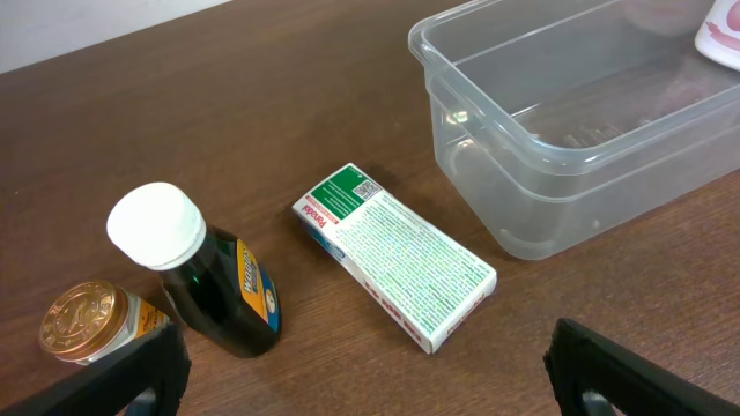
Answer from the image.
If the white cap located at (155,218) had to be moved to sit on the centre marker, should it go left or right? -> Right
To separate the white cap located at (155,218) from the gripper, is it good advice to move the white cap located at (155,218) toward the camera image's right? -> No
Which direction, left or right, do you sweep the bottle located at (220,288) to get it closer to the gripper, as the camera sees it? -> Right
